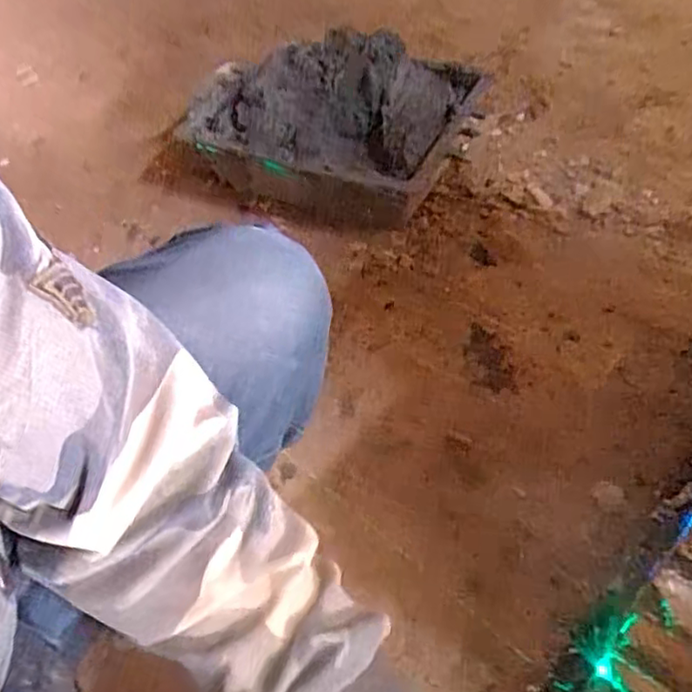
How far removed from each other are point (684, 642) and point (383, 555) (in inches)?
12.60

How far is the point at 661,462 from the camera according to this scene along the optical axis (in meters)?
0.699

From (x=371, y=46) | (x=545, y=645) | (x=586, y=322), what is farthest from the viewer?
(x=371, y=46)

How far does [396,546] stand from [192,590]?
1.136ft

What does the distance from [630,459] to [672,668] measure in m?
0.324

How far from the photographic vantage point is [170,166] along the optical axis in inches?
43.73

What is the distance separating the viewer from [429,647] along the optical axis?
59.9 cm

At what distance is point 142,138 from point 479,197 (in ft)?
2.067

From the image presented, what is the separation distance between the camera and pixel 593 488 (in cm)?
68.4

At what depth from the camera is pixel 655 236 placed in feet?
3.034

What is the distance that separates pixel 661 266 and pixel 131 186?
2.885ft

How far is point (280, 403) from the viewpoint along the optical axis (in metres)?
0.441

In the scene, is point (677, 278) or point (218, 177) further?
point (218, 177)

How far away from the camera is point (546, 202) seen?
936 mm

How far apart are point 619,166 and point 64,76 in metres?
1.176

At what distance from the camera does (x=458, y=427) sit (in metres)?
0.759

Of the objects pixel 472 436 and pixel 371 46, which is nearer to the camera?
pixel 472 436

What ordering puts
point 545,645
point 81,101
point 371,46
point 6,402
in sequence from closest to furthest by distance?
point 6,402, point 545,645, point 371,46, point 81,101

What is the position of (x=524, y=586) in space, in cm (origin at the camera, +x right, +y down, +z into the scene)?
(17.3, 23.3, 63.1)

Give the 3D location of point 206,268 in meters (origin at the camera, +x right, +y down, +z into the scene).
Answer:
(-0.089, -0.049, 0.417)

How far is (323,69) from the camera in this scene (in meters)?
0.986

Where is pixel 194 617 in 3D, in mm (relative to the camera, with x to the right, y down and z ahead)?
(-82, 147, 353)

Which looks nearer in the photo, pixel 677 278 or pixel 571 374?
pixel 571 374
